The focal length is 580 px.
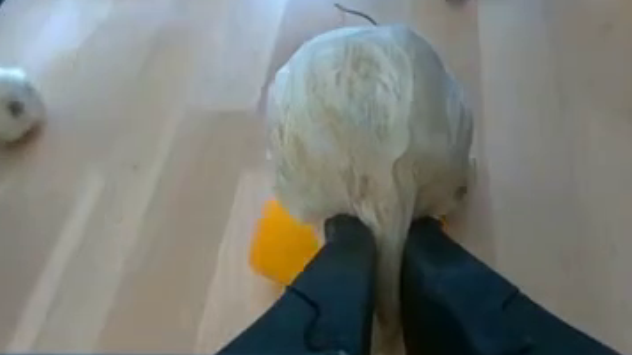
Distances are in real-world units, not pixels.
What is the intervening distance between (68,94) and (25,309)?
0.513 ft

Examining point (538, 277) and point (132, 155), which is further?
point (132, 155)

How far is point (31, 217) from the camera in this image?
334mm

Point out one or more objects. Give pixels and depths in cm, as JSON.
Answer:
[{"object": "whitish garlic bulb", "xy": [368, 137], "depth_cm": 10.6}]

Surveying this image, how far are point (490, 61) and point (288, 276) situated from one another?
0.664 ft

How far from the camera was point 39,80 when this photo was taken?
0.406m

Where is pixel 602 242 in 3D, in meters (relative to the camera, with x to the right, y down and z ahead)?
(0.142, 0.032, 0.280)

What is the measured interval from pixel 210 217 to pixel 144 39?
0.563 feet

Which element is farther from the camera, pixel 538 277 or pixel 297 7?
pixel 297 7

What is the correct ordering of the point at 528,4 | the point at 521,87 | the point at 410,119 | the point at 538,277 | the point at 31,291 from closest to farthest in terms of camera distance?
the point at 410,119, the point at 538,277, the point at 31,291, the point at 521,87, the point at 528,4

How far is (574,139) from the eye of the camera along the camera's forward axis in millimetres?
319

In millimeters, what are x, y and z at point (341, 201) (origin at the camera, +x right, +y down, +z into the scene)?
(5, 4, 109)

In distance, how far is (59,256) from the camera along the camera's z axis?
0.316 meters

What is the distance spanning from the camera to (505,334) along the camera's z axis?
63 millimetres

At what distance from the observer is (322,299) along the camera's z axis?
7.3 cm

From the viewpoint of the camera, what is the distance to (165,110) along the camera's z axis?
0.373 meters

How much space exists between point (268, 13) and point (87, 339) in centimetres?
25.3

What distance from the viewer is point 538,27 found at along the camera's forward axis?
14.84 inches
